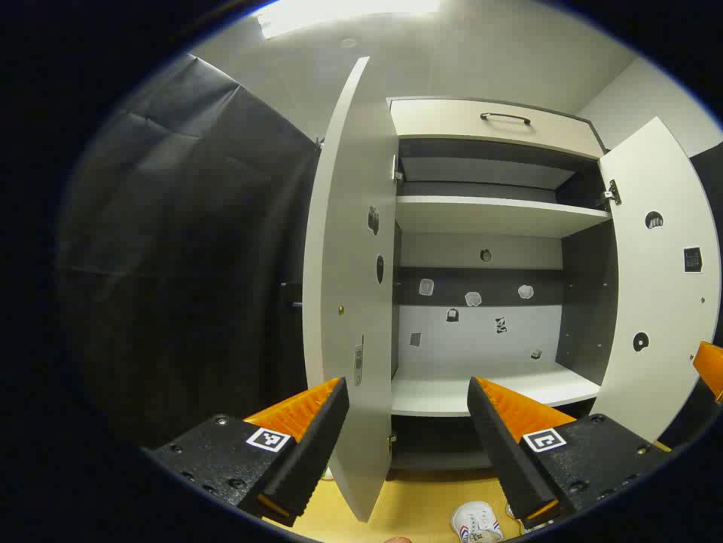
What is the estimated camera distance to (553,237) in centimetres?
55.8

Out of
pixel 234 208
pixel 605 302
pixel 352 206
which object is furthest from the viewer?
pixel 234 208

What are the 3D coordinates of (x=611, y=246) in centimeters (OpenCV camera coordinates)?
(53.0, -6.6, 30.4)

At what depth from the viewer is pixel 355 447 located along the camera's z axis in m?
0.198

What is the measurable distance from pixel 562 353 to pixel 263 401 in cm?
93.3

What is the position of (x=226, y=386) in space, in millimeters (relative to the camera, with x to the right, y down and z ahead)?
(-385, 338, 509)

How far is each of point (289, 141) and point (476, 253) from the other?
822 mm

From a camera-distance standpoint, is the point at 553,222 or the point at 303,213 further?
the point at 303,213

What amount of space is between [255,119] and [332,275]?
2.570 ft

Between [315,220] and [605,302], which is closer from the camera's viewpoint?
[315,220]

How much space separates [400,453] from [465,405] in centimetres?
22.3

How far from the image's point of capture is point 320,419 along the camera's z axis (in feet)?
0.307

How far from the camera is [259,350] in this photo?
655mm

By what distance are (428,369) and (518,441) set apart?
618 mm

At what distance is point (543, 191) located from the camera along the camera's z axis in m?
0.553

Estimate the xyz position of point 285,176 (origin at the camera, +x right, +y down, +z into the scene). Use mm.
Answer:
(-290, -384, 791)

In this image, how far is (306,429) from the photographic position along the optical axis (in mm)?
84

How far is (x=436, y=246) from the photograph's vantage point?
25.48 inches

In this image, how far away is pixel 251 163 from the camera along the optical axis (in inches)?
24.65

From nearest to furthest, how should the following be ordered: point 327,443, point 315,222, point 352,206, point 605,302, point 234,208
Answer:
point 327,443, point 315,222, point 352,206, point 605,302, point 234,208

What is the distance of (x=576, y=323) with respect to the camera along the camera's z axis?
1.434ft

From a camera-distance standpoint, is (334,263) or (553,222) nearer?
(334,263)

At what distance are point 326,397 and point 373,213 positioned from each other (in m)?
0.232
